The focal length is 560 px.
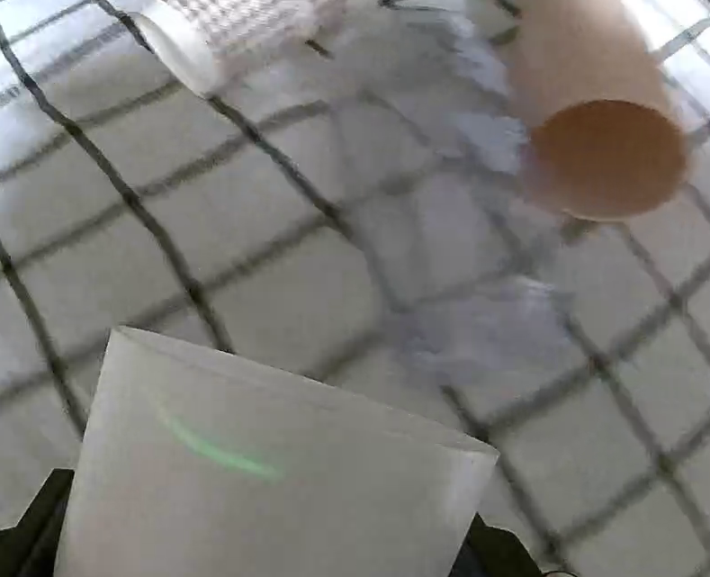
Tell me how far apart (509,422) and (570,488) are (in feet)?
0.119

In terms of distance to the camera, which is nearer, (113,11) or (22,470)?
(22,470)

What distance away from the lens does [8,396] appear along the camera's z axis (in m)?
0.181

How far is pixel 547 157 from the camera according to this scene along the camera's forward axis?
22.4 centimetres

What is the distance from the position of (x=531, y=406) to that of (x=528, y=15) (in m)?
0.170

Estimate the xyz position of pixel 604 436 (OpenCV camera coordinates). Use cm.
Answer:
(10.1, 5.5, 19.9)

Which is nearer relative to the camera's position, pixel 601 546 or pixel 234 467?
pixel 234 467

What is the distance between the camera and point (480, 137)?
0.515 feet

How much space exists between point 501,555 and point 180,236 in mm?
173

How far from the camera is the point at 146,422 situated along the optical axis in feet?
0.229

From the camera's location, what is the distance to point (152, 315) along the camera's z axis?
0.655 feet

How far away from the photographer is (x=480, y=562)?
3.24 inches

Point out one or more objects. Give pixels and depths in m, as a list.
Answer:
- frosted white cup (256,551): 0.064 m

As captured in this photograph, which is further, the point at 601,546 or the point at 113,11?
the point at 113,11

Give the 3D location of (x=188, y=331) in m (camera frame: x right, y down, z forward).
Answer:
(-0.062, 0.016, 0.199)

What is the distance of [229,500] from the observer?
0.210 feet

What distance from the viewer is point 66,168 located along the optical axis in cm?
22.1

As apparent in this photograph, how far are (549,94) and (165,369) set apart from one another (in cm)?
17.5
